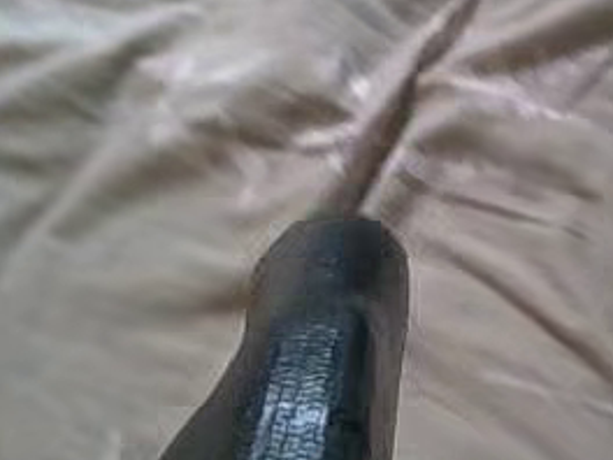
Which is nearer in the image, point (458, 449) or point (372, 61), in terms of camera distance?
point (458, 449)

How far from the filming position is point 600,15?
471 mm

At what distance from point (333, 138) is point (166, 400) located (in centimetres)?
14.3

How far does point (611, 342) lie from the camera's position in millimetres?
373

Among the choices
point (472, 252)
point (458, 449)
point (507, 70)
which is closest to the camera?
point (458, 449)

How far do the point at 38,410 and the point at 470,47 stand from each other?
262 mm

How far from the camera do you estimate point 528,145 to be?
1.421 ft

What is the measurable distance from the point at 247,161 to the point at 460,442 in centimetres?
16.7

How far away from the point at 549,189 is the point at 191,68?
0.188 metres

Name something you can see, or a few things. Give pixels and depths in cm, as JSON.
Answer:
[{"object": "wrinkled beige sheet", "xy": [179, 82], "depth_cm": 47.3}]

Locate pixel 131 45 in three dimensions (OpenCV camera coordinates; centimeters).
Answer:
(-8.7, -9.4, 49.2)

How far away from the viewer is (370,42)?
0.476 metres

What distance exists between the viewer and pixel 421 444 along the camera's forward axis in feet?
1.197

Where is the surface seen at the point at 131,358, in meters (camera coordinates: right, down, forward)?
(-0.071, 0.053, 0.403)

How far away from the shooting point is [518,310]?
0.390 metres

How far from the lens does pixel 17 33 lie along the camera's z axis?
0.504 metres

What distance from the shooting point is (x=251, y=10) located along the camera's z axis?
497 millimetres

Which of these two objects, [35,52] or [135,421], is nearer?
[135,421]
